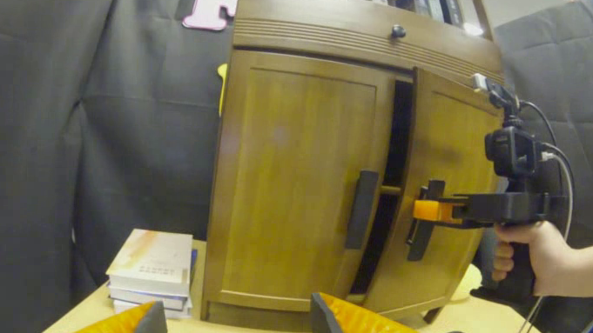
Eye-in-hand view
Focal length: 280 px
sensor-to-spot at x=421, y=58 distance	47.9 centimetres
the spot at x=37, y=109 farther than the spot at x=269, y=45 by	10.3 centimetres
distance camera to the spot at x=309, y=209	49.7 centimetres
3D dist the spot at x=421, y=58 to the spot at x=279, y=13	29.2 centimetres
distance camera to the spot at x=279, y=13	44.8 centimetres
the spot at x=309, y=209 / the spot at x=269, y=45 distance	33.9 centimetres
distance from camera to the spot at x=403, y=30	44.5 centimetres
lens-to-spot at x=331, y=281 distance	52.6 centimetres
